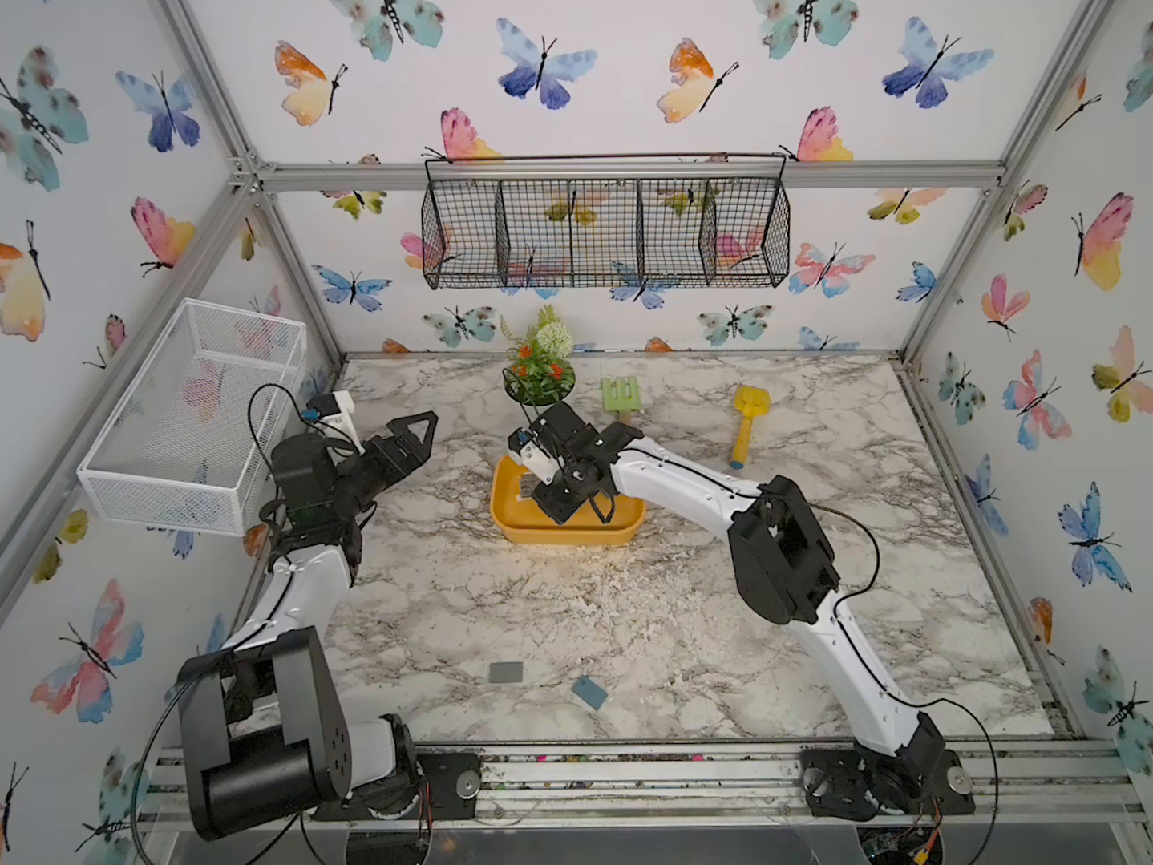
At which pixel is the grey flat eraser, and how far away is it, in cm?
(501, 671), 85.2 cm
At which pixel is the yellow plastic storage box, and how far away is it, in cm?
(521, 520), 99.6 cm
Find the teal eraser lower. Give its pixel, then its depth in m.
(584, 687), 0.830 m
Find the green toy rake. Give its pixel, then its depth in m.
(623, 396), 1.171 m
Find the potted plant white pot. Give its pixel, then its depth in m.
(540, 369), 0.983 m
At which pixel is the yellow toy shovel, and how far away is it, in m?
(751, 403), 1.125 m
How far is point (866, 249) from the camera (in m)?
1.08
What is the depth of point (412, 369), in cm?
122.0
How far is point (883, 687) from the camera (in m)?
0.64
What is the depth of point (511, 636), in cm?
88.2
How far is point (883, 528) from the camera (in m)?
0.99
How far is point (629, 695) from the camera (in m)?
0.83
